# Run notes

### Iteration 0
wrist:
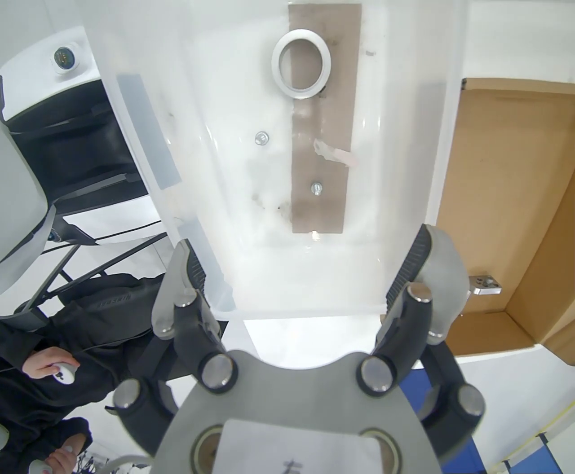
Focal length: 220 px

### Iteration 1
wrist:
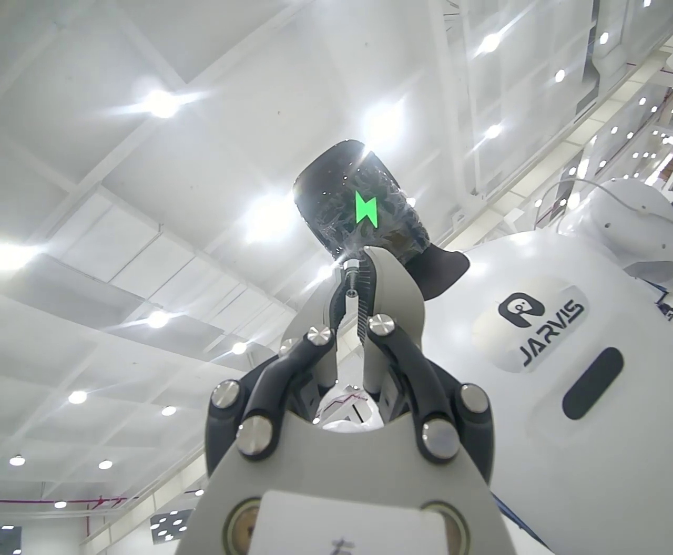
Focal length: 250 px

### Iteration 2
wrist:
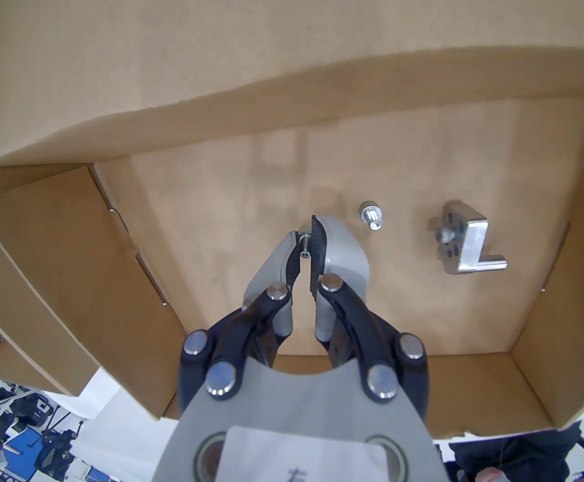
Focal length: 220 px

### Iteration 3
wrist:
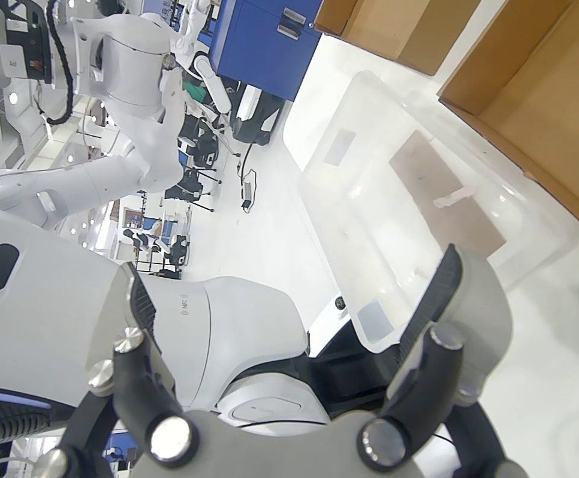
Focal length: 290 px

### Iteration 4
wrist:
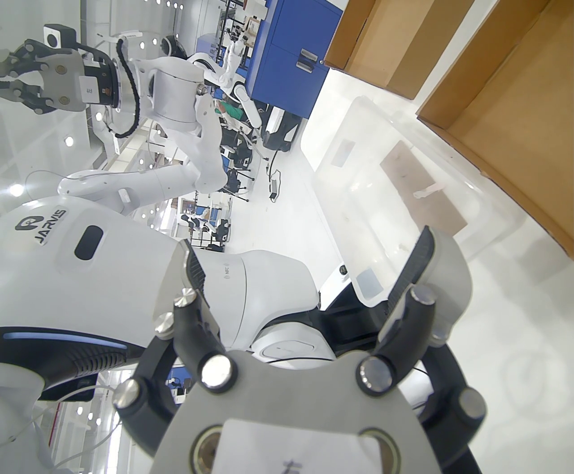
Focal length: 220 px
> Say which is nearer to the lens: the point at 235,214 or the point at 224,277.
point at 224,277
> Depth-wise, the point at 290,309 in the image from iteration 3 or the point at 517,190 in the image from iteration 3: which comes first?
point at 517,190 in the image from iteration 3
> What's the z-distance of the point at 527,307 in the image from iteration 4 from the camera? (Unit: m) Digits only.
0.216
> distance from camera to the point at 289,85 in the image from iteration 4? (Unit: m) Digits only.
1.343
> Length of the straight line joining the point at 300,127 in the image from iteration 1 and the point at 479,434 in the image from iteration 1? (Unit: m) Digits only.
4.015
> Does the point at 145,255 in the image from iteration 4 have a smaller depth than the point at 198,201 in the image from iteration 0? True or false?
False
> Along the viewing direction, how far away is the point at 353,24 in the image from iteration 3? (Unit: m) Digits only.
0.565
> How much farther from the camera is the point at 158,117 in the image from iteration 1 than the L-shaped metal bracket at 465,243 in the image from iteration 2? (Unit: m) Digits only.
2.892
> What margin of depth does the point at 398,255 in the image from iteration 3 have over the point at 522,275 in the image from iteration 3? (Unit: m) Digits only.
0.125
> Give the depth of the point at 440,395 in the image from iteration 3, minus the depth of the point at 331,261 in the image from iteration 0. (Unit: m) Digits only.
-0.225
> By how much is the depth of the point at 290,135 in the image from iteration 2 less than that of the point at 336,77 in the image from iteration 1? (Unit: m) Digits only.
3.092
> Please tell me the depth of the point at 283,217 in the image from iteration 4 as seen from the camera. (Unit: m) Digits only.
2.450
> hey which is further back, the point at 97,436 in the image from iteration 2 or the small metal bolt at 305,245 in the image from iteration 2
point at 97,436 in the image from iteration 2
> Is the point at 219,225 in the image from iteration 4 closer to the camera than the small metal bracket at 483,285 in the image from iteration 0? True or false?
False
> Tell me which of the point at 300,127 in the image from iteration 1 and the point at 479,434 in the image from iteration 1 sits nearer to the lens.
point at 479,434 in the image from iteration 1
